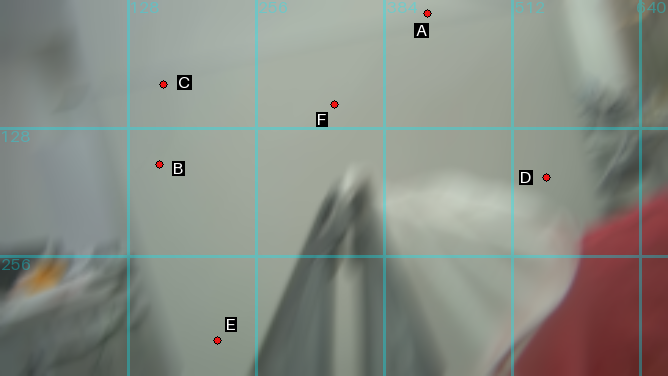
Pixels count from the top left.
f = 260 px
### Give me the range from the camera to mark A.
Looking through the camera, mark A is about 57.8 cm away.

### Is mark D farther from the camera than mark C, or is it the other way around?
For mark D versus mark C, the deeper object is mark D.

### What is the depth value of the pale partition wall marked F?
Judging by eye, the pale partition wall marked F is 56.1 cm from the camera.

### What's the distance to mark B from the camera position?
Judging by eye, mark B is 52.1 cm from the camera.

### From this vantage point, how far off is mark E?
Mark E appears at a camera distance of 55.9 cm.

